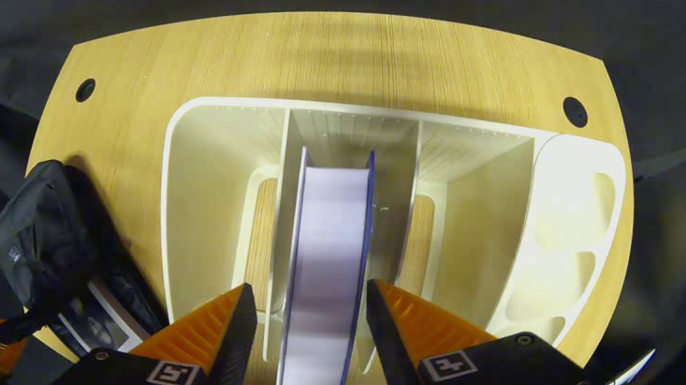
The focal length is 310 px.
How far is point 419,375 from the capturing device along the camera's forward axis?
0.073 m

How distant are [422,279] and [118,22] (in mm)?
664

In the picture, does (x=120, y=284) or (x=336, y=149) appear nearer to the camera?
(x=336, y=149)

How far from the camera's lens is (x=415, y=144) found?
0.553 feet

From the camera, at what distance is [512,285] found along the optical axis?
0.172 meters

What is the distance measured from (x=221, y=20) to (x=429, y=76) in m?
0.340

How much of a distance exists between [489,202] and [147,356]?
0.244 m

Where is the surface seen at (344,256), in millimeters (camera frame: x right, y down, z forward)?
(1, 29, 115)

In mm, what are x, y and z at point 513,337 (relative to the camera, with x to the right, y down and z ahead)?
(59, 56, 78)

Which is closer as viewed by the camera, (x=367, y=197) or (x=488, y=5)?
(x=367, y=197)

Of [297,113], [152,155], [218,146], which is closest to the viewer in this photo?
[297,113]

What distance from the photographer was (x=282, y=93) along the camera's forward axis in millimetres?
354

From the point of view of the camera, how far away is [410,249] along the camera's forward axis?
0.321 m

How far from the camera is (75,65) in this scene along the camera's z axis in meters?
0.389

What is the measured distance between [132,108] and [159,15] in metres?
0.191

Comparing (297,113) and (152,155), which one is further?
(152,155)

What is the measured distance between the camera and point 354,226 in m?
0.116

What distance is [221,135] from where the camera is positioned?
8.42 inches

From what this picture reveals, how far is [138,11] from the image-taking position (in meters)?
0.312

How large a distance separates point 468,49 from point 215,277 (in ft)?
1.487

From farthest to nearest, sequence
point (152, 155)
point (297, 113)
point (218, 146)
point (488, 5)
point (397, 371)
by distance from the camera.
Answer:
point (152, 155)
point (488, 5)
point (218, 146)
point (297, 113)
point (397, 371)

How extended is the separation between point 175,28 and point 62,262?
1.514 feet

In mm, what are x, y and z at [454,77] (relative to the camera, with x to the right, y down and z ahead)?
(151, -165, 347)
